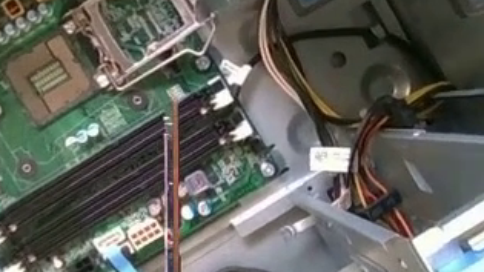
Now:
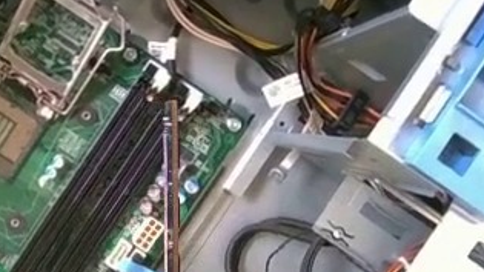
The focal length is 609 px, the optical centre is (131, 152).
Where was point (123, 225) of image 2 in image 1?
[125, 215]
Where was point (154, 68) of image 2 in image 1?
[221, 85]
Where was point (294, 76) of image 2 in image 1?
[345, 150]
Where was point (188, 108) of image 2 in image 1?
[234, 136]
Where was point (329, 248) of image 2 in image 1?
out of view
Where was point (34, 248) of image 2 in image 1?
[34, 199]
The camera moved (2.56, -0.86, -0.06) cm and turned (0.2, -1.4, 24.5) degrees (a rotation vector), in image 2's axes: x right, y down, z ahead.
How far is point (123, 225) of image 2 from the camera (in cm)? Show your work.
Match in image 1: (125, 215)
Lens distortion: small
Corrected for the turn = (125, 215) rotated by (-0.2, 1.4, -24.5) degrees = (167, 211)
Parallax in x = 167 − 123 = 44 px
Pixels from centre = 167 − 131 = 36 px
Depth = (focal length × move right − pixels from centre × move ahead) / parallax = (609 × 2.56 − 36 × (-0.06)) / 44 = (1559.04 − (-2.16)) / 44 = 1561.2 / 44 = 35.5 cm
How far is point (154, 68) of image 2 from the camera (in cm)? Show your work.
Match in image 1: (221, 85)
Lens distortion: small
Corrected for the turn = (221, 85) rotated by (-0.2, 1.4, -24.5) degrees = (200, 52)
Parallax in x = 200 − 154 = 46 px
Pixels from centre = 200 − 131 = 69 px
Depth = (focal length × move right − pixels from centre × move ahead) / parallax = (609 × 2.56 − 69 × (-0.06)) / 46 = (1559.04 − (-4.14)) / 46 = 1563.18 / 46 = 34.0 cm
